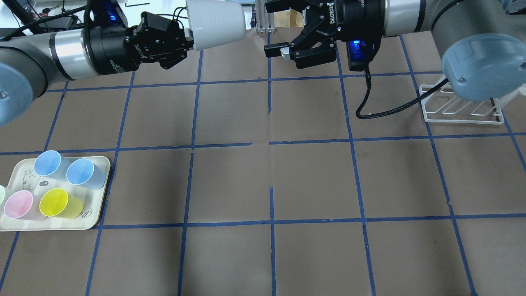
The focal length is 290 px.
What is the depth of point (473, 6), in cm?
33.3
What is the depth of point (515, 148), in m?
0.836
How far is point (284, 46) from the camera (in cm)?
41.9
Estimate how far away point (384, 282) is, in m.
0.714
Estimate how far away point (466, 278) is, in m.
0.707
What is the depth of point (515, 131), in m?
0.863
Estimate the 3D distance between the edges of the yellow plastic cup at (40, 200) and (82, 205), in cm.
9.9
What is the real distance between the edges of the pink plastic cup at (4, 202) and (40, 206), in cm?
10.0
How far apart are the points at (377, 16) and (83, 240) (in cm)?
88.3
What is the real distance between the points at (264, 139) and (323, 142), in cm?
18.1
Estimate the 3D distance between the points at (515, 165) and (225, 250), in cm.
84.8
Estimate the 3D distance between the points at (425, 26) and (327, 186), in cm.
50.9
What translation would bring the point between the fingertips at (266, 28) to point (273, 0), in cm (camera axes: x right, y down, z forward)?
1.1, -4.6, 0.5
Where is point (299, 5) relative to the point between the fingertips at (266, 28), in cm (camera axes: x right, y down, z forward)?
5.2, -3.5, -0.1
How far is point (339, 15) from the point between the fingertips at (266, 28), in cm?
11.2
